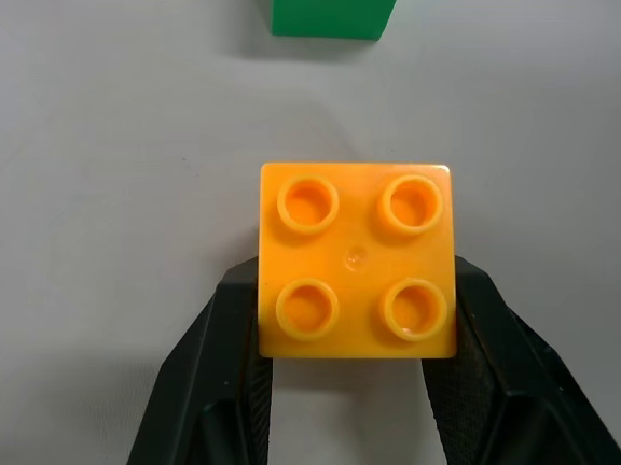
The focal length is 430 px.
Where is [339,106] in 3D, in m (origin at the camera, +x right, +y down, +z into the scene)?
(0.007, -0.033, 0.113)

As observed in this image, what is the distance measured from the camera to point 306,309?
0.237ft

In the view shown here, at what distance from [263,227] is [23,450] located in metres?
0.073

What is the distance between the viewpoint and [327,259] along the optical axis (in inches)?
2.88

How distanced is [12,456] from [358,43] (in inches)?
5.11

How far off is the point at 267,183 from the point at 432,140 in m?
0.057

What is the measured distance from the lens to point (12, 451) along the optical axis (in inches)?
3.44

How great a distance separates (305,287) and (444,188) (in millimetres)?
30

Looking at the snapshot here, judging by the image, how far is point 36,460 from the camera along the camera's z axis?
87 mm

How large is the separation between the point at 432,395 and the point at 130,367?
0.218ft

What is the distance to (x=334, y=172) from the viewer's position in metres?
0.075

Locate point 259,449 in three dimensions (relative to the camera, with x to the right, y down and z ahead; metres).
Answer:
(-0.008, 0.035, 0.066)

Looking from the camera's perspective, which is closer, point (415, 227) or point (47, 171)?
point (415, 227)

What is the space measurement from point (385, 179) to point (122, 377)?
0.072 metres

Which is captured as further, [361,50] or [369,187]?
[361,50]

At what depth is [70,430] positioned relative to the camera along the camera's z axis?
9.0 cm

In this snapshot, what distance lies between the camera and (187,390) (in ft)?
0.195

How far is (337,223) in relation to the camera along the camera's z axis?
0.074 meters

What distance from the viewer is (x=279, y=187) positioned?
74 mm

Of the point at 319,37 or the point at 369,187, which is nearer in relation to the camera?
the point at 369,187

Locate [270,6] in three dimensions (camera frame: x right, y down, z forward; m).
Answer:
(-0.011, -0.063, 0.119)
